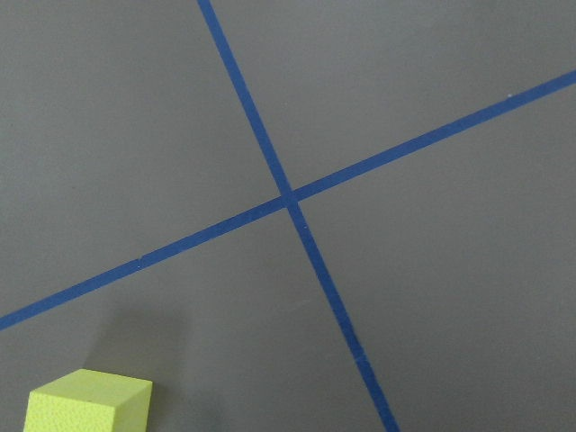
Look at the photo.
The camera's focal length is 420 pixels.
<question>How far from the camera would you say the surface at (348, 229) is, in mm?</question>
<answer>331 millimetres or so.</answer>
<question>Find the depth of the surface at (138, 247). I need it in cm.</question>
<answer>The camera is 34.0 centimetres from the surface at (138, 247).</answer>
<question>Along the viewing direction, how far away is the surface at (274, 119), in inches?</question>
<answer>Depth: 13.5 inches.</answer>
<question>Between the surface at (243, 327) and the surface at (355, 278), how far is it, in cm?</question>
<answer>Roughly 9.6 centimetres.</answer>
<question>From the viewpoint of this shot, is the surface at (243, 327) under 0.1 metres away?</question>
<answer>No</answer>
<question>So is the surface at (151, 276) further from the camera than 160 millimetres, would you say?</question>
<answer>Yes</answer>
